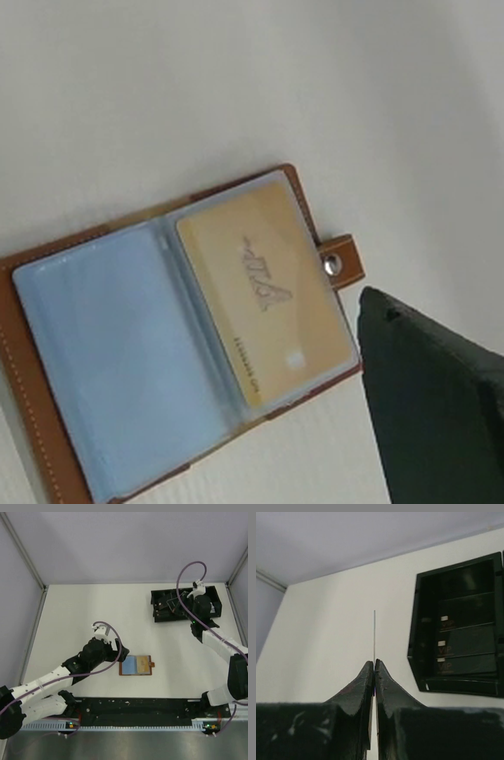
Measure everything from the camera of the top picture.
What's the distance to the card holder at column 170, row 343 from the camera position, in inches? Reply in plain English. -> The distance between the lens and the card holder at column 170, row 343 is 10.7 in.
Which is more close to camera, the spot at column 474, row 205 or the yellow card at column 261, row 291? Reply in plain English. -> From the camera's viewpoint, the closer of the spot at column 474, row 205 and the yellow card at column 261, row 291 is the yellow card at column 261, row 291.
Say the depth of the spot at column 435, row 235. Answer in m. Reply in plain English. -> In this image, the depth of the spot at column 435, row 235 is roughly 0.375 m.
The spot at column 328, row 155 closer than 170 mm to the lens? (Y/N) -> N
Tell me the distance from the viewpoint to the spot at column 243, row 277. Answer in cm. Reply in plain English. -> In camera coordinates, the spot at column 243, row 277 has a depth of 29.2 cm.
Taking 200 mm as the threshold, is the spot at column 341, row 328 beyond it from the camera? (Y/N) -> Y
